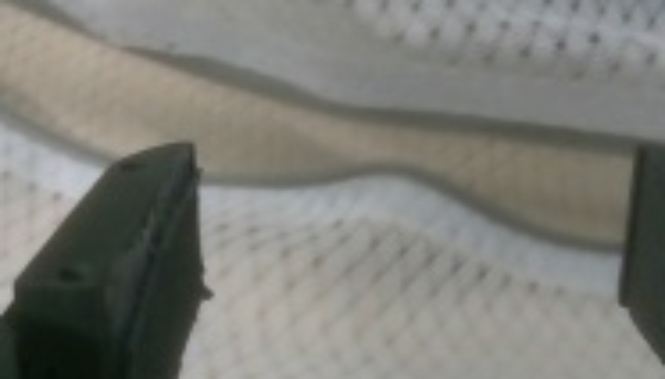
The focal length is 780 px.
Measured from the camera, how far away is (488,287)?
0.589ft

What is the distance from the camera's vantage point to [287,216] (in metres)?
0.193

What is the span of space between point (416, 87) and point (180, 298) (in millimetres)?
88

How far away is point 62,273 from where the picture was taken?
73 mm

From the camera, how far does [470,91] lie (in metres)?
0.162

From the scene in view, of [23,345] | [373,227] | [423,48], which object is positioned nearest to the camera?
[23,345]

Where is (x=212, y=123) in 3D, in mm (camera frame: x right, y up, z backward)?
(-32, 18, -210)

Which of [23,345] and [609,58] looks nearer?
[23,345]

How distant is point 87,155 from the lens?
20.7 centimetres

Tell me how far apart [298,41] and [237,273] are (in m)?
0.060

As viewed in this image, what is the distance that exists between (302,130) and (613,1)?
0.087 meters

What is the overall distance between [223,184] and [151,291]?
0.122 metres

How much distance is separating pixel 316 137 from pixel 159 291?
12.8 centimetres

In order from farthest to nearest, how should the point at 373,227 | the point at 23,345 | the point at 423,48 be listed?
the point at 373,227 → the point at 423,48 → the point at 23,345

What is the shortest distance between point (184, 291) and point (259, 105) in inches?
4.89

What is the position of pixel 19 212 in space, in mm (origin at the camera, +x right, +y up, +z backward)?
(-80, -6, -201)

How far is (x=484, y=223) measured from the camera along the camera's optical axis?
18.6 cm

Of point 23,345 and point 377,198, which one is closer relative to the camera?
point 23,345

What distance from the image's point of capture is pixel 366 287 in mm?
182

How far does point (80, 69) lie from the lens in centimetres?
22.2

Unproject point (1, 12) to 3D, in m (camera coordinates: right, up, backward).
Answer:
(-0.101, 0.054, -0.234)

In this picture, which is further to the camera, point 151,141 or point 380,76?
point 151,141

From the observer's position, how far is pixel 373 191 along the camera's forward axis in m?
0.192
